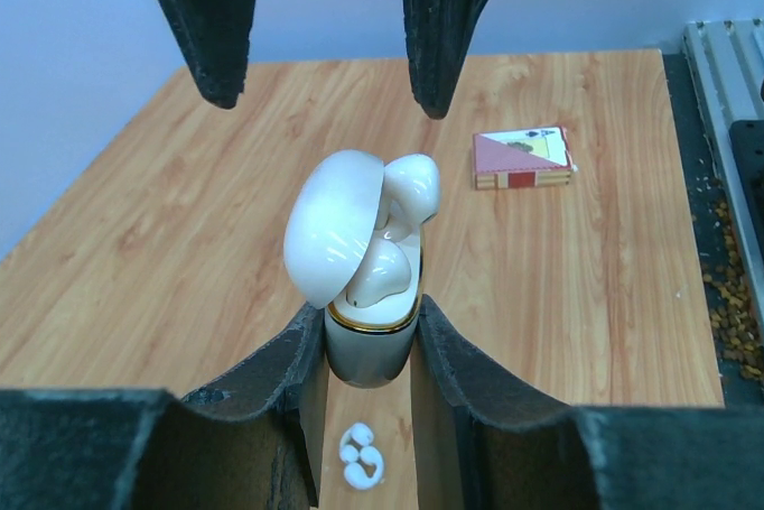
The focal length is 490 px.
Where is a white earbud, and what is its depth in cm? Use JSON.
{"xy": [380, 280], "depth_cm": 10.5}
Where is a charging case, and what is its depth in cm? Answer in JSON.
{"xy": [331, 226], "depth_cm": 10.0}
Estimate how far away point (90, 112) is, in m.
0.650
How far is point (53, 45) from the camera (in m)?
0.595
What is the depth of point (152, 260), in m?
0.505
